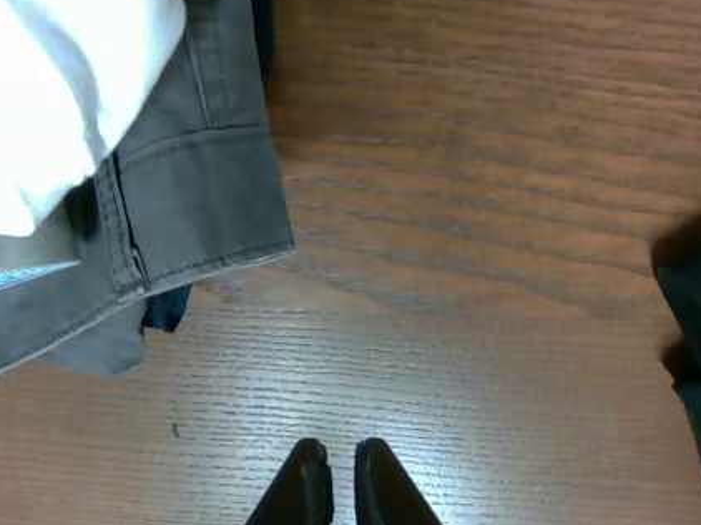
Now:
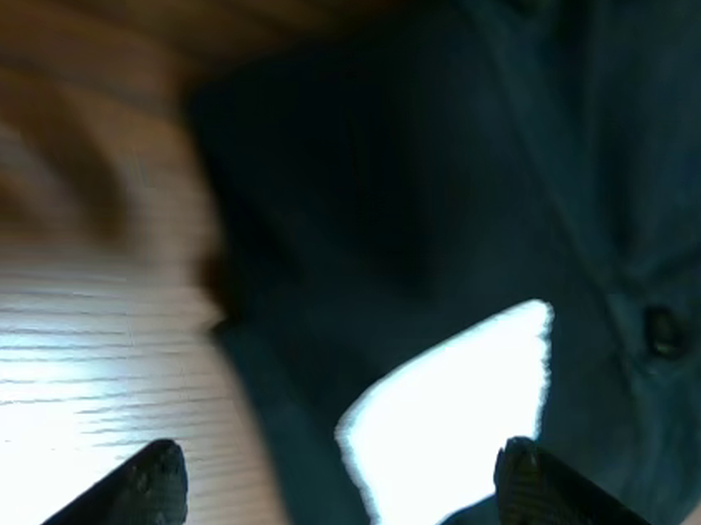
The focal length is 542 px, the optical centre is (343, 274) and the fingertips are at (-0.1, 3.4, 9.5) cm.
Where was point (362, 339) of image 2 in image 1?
out of view
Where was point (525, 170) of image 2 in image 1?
out of view
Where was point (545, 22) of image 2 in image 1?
out of view
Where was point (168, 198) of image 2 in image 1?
[644, 314]
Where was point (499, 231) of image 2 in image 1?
out of view
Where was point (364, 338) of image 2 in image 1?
out of view
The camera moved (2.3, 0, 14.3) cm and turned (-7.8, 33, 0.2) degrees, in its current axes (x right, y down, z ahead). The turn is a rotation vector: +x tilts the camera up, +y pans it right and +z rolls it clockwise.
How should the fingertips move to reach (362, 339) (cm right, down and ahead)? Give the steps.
Same point in image 1: out of view, so can't triangulate
Depth by eye ≈ 13.8 cm
Right of the camera = (x − centre x) × depth ÷ focal length = (362 − 343) × 13.8 ÷ 542 = 0.5 cm
Down from the camera = (y − centre y) × depth ÷ focal length = (339 − 274) × 13.8 ÷ 542 = 1.7 cm
Offset = (right, down, depth) − fingertips = (0.5, 1.7, 13.8) − (-0.1, 3.4, 9.5) = (0.6, -1.7, 4.3) cm
Would closing now pinch that exact spot? no
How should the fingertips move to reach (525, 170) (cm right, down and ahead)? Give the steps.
Same point in image 1: out of view, so can't triangulate
Depth by eye ≈ 14.5 cm
Right of the camera = (x − centre x) × depth ÷ focal length = (525 − 343) × 14.5 ÷ 542 = 4.9 cm
Down from the camera = (y − centre y) × depth ÷ focal length = (170 − 274) × 14.5 ÷ 542 = -2.8 cm
Offset = (right, down, depth) − fingertips = (4.9, -2.8, 14.5) − (-0.1, 3.4, 9.5) = (5.0, -6.2, 5.0) cm
Would closing now pinch that exact spot? no
